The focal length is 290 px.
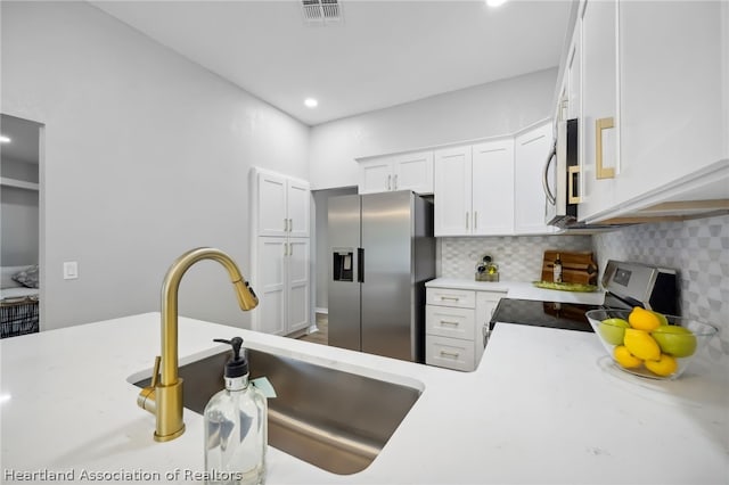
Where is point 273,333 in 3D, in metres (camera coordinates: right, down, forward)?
(-1.06, 1.06, 3.40)

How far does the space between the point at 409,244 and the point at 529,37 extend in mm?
1937

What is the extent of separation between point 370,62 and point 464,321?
8.21 ft

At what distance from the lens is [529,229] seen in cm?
254

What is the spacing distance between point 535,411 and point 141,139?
291 centimetres

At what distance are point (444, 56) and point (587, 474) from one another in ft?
9.74

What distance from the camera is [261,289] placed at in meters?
3.23

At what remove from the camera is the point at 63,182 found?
72.8 inches

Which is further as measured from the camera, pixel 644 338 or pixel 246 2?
pixel 246 2

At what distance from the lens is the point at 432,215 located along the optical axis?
10.4 ft

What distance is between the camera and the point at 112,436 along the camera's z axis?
1.78 feet

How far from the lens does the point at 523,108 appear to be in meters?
2.88

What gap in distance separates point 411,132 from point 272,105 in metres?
1.69

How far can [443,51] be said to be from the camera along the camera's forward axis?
253cm

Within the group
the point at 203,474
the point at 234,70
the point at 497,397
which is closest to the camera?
the point at 203,474

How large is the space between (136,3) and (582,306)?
3467 millimetres

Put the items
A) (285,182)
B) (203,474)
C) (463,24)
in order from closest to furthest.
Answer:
1. (203,474)
2. (463,24)
3. (285,182)

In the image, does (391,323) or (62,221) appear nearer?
(62,221)

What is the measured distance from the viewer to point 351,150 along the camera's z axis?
3828mm

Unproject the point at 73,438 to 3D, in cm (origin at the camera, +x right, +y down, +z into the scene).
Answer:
(-54, 36, 54)

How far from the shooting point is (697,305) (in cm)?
87

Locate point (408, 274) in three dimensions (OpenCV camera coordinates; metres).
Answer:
(0.40, 0.29, 2.64)
